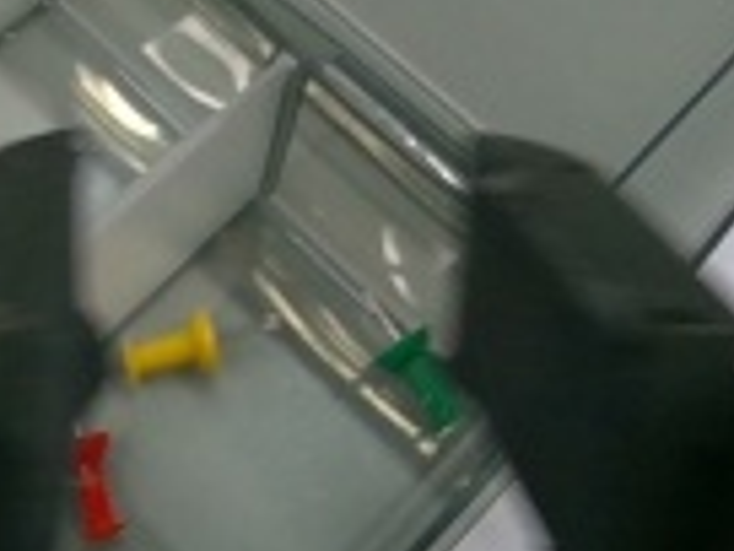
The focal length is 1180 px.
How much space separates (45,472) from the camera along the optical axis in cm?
7.3

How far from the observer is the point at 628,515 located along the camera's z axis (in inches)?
3.18

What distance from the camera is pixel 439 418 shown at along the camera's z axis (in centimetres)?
17.1

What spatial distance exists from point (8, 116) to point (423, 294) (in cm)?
6.9

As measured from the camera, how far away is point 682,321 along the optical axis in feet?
0.258

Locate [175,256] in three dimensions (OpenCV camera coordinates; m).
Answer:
(-0.027, -0.003, 0.163)

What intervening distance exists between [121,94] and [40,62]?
14mm

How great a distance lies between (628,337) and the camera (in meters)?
0.078

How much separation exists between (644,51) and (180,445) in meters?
0.097

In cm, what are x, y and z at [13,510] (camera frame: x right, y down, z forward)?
(-2.2, 1.5, 7.2)

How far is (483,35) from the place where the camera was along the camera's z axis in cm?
19.1

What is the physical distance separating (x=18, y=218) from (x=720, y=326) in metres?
0.048

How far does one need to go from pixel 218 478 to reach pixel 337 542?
0.018 m

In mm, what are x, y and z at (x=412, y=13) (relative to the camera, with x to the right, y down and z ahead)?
(7, -42, 191)

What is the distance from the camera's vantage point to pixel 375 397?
0.171 m

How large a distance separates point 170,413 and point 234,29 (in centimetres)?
6.2

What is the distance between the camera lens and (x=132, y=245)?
0.468ft

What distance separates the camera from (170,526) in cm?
16.0
